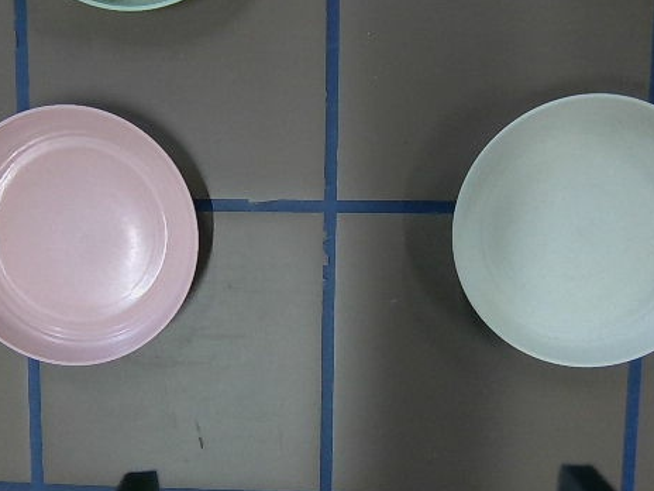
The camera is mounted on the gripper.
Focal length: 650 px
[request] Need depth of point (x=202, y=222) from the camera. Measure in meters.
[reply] Roughly 0.516 meters from the viewpoint.
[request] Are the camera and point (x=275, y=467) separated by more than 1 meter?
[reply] No
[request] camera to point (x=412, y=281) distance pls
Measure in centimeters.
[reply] Point (x=412, y=281) sits about 51.7 centimeters away.
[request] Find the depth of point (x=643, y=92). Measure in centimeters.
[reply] Roughly 50.0 centimeters from the viewpoint.
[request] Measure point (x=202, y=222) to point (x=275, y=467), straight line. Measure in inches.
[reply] My estimate is 8.2 inches.
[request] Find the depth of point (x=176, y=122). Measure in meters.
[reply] It's roughly 0.508 meters from the lens.
